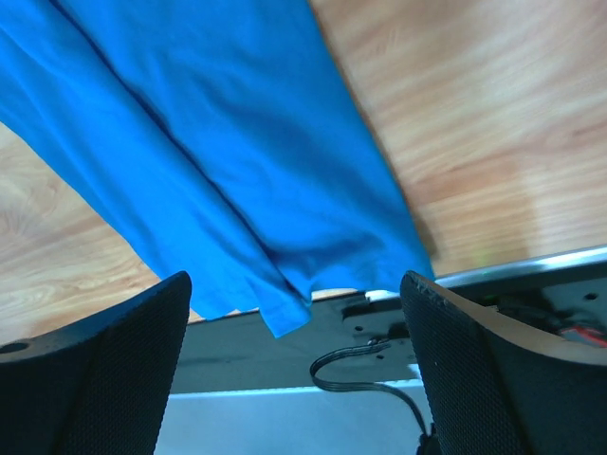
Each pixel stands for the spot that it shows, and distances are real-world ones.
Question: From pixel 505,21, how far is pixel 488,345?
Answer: 12.0 cm

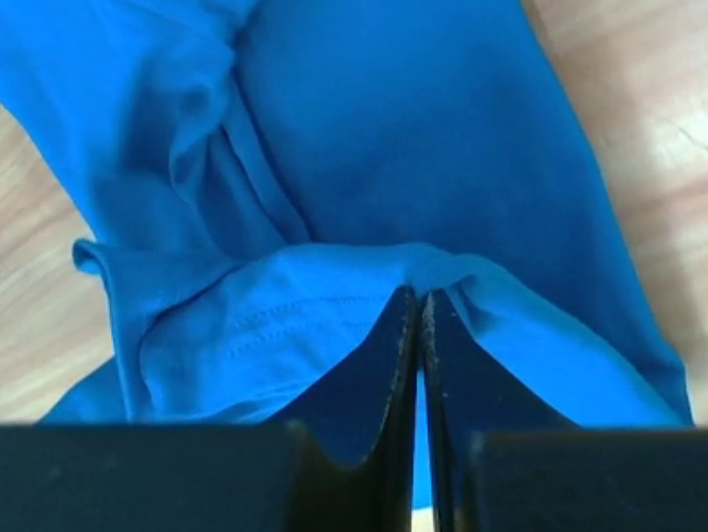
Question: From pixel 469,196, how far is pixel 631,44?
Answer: 6.7 cm

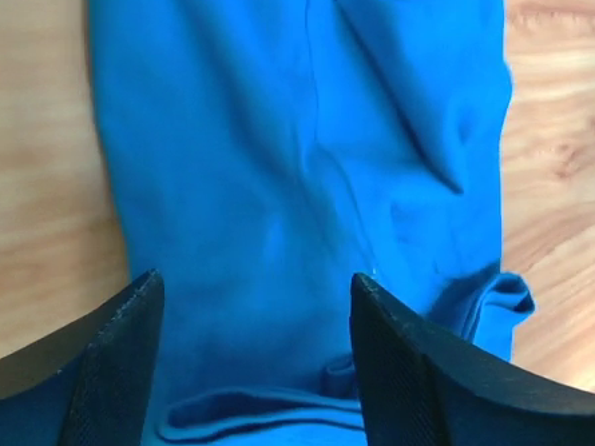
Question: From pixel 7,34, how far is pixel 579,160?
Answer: 29.9 cm

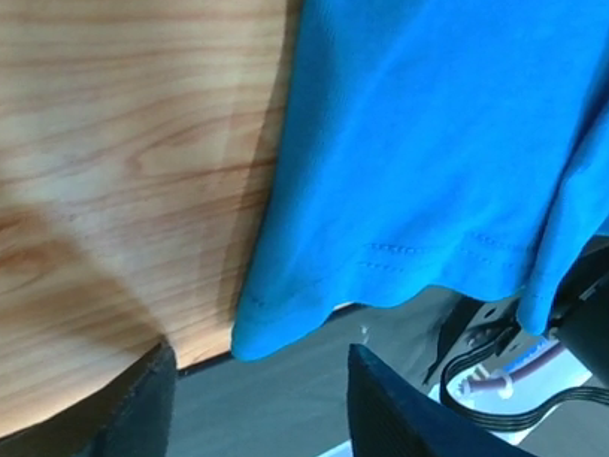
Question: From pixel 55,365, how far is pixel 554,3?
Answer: 12.9 cm

